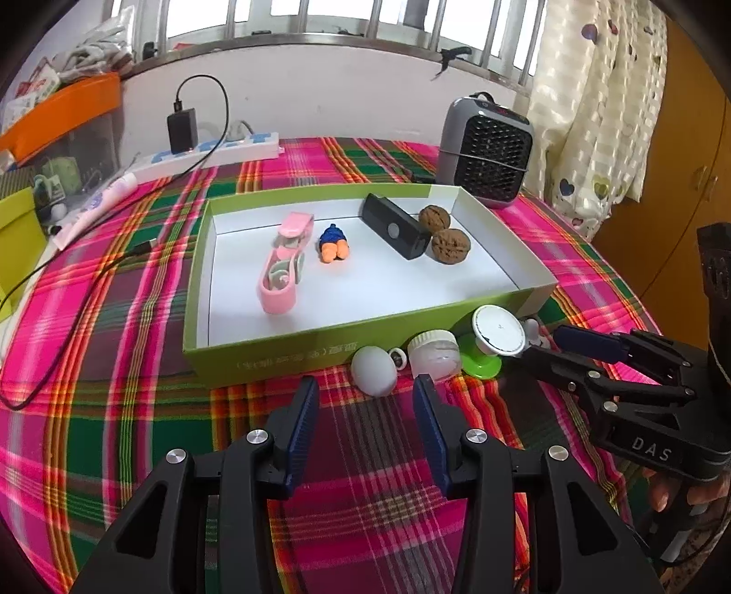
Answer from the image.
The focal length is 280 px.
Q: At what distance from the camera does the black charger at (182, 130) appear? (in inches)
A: 11.0 in
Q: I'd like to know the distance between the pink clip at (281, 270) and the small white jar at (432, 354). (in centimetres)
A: 10.3 cm
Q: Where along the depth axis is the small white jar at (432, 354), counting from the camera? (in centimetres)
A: 13.4 cm
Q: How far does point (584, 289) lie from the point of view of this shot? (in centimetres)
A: 24.0 cm
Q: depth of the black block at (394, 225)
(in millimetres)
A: 214 mm
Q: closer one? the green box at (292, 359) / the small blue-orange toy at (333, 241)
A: the green box
